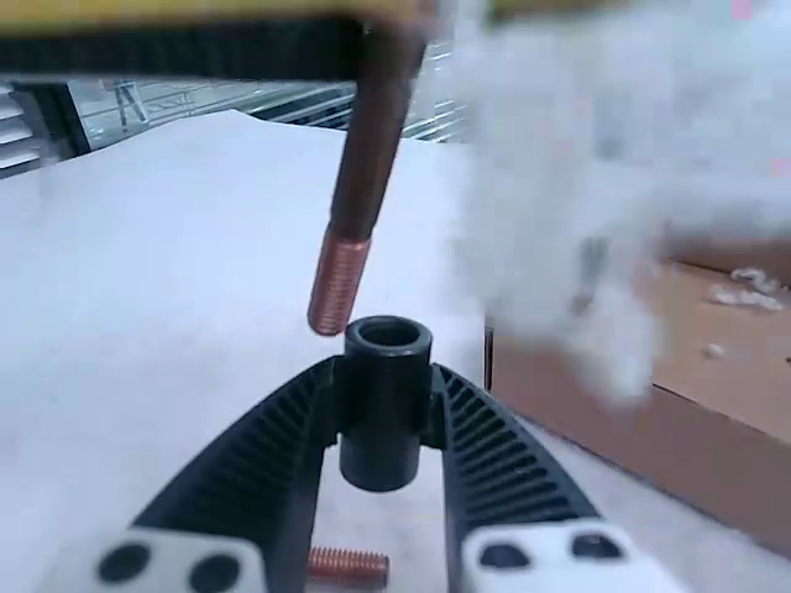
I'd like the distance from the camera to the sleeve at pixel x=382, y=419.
12.3 cm
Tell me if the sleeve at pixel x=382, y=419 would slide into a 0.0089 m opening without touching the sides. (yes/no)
no
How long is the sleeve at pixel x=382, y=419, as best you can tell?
4.1 cm
